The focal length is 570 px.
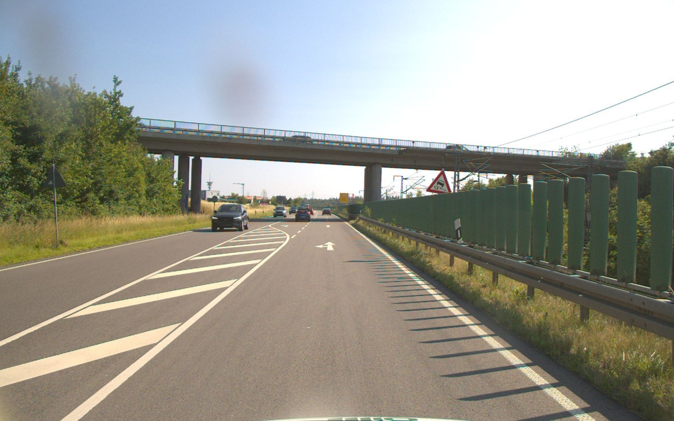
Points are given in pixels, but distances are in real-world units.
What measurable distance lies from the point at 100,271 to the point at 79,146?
55.4 feet

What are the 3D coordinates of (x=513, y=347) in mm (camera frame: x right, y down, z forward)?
(1917, 1501, 6374)

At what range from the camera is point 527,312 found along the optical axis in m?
7.89

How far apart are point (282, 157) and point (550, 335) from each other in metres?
59.0

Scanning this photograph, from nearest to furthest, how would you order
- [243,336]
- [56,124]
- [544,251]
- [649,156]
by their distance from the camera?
[243,336] < [544,251] < [56,124] < [649,156]

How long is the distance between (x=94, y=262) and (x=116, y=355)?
10541 millimetres

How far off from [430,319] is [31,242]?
18.1m

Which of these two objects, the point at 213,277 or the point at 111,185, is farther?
the point at 111,185

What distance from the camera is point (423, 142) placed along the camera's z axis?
69051 mm

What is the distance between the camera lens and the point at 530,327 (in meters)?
7.15

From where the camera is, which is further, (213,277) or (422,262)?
(422,262)

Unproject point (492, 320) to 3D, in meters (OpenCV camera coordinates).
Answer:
(2.07, 1.50, 7.83)

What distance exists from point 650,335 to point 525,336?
1.34 metres

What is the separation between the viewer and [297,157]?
210ft

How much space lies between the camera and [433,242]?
1650 cm

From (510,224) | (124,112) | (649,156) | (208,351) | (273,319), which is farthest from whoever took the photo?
(649,156)

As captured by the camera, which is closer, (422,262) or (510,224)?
(510,224)

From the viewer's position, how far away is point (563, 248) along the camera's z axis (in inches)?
328

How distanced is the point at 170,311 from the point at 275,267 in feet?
20.4

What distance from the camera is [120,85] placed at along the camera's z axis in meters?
41.7

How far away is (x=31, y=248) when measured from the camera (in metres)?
18.4

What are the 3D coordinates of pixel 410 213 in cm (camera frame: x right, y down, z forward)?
(277, 26, 2319)

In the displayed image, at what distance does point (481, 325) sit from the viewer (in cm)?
750
